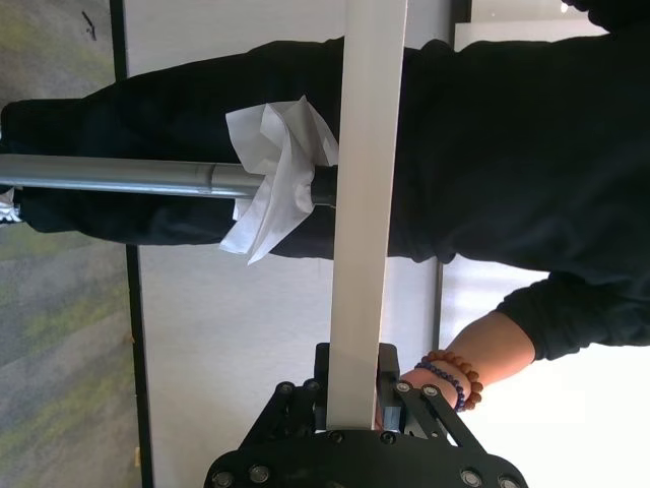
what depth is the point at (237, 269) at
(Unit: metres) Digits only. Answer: 1.253
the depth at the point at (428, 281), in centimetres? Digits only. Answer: 119.1
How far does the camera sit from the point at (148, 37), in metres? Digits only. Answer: 1.193
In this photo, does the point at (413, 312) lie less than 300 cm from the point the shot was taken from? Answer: yes
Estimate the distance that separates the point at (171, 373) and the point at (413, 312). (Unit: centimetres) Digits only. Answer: 82.6
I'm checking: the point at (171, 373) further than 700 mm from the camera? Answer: yes
